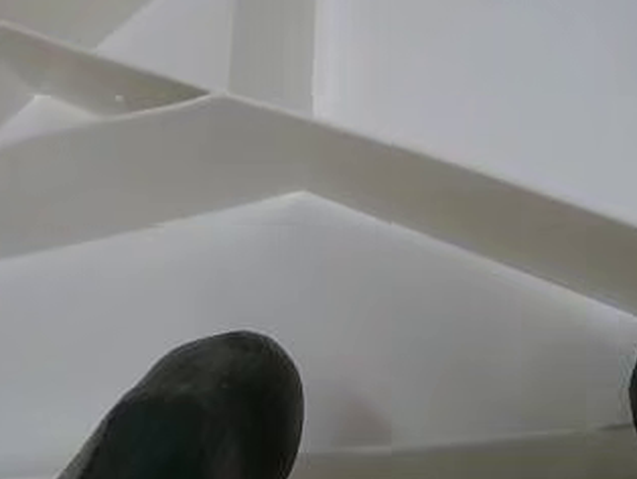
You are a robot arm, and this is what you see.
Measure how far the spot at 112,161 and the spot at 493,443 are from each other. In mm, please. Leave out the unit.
97
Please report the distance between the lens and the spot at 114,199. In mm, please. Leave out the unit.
175
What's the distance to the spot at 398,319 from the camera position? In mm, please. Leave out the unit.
139
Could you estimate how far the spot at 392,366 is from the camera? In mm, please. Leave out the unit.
134
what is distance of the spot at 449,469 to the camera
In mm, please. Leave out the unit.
120
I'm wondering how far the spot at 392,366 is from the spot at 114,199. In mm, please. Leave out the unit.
73
